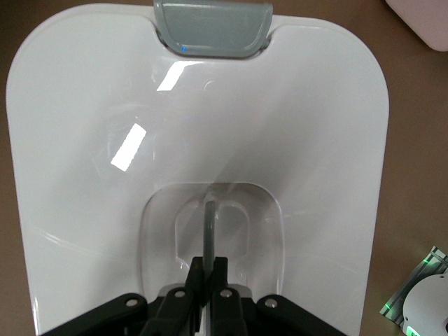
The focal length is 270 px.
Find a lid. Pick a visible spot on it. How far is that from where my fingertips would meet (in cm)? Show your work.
Where the fingertips would meet: at (209, 273), depth ≈ 16.4 cm
Lid: at (196, 140), depth ≈ 16.9 cm
Forward = object depth − fingertip depth = 16.9 − 16.4 = 0.5 cm
Right of the fingertips ≈ -0.8 cm
Down from the fingertips ≈ -8.1 cm
Total distance = √(forward² + right² + down²) = √(0.5² + (-0.8)² + (-8.1)²) = 8.2 cm
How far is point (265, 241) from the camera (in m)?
0.189
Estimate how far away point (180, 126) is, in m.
0.165
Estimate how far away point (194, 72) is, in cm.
15.3
